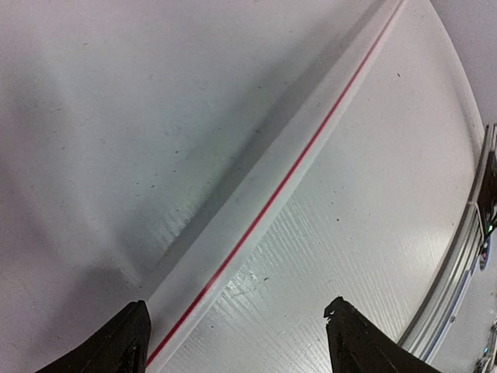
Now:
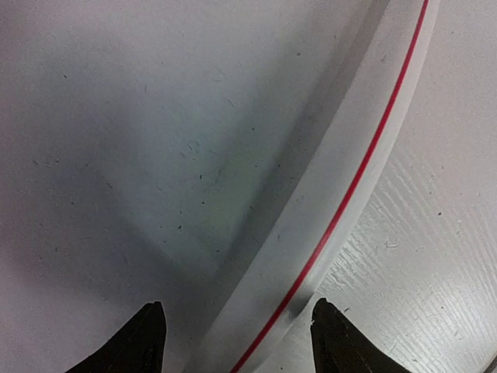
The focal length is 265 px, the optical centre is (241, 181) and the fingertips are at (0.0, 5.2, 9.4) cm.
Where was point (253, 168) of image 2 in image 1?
[214, 155]
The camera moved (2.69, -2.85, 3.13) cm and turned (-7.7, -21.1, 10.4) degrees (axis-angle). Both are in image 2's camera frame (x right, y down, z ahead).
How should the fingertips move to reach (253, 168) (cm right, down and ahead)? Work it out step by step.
Match in image 1: (214, 155)
Lens distortion: small
Corrected for the turn = (214, 155) rotated by (7.7, 21.1, -10.4) degrees = (306, 113)
Shift in y = 113 - 168 = -55 px
Pixels from centre = 113 - 181 = -68 px
Depth = (focal length * move down - pixels from centre * move ahead) / shift = (265 * (-2.85) - (-68) * 3.13) / (-55) = (-755.25 - (-212.84)) / (-55) = -542.41 / (-55) = 9.9 cm
Right of the camera = (x - centre x) * depth / focal length = (253 - 241) * 9.9 / 265 = 0.4 cm
Down from the camera = (y - centre y) * depth / focal length = (168 - 181) * 9.9 / 265 = -0.5 cm
Offset = (right, down, depth) - fingertips = (0.4, -0.5, 9.9) - (0.0, 5.2, 9.4) = (0.4, -5.7, 0.5) cm
Is that point where the fingertips would close? no
